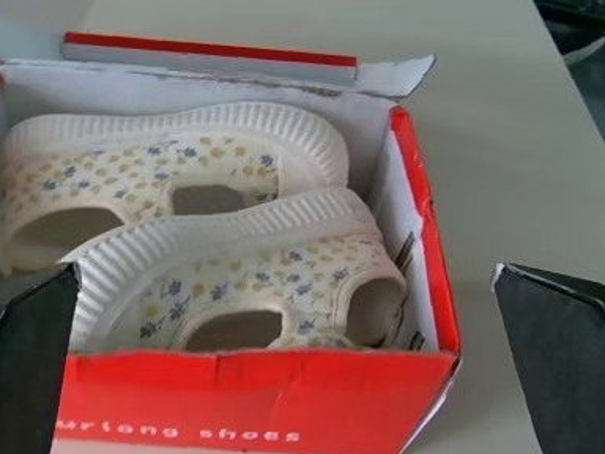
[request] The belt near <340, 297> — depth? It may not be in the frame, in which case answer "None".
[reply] None
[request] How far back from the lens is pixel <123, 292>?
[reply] 0.210 m
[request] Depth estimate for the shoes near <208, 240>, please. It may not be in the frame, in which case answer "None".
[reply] 0.234 m
